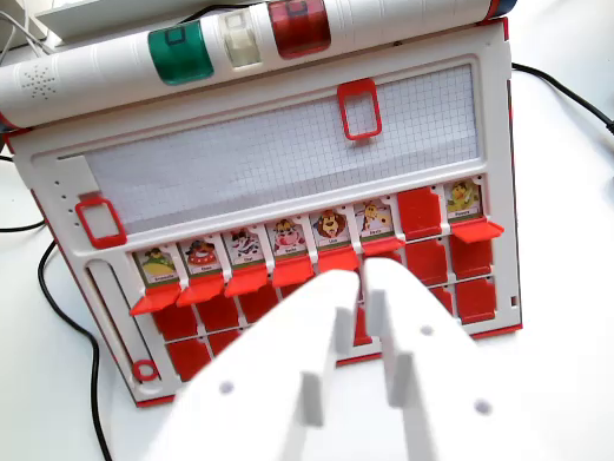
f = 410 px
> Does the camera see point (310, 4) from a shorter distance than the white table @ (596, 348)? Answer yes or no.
yes
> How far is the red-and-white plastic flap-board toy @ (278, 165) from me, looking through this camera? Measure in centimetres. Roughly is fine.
26 cm
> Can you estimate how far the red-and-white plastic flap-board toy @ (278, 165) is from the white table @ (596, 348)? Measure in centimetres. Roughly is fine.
27 cm
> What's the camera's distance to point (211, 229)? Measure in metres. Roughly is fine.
0.27 m
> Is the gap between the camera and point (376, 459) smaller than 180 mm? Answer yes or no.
no
